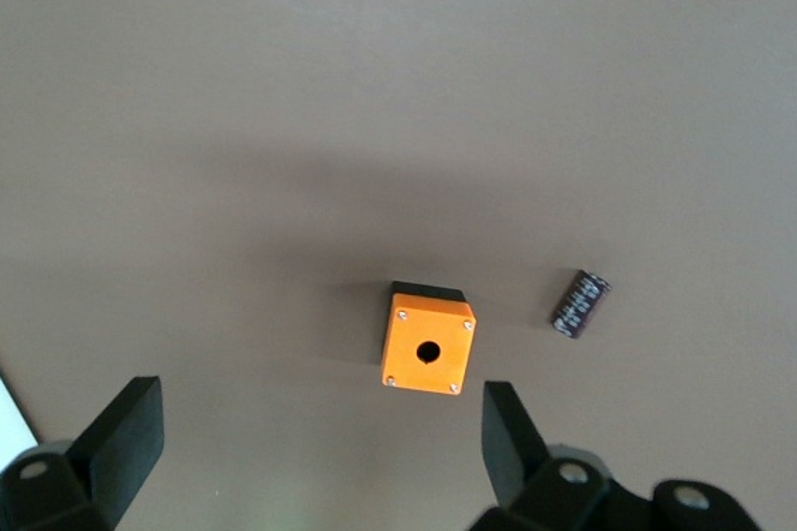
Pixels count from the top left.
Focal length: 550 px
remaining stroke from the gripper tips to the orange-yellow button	30.8 cm.
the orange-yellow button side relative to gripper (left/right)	Right.
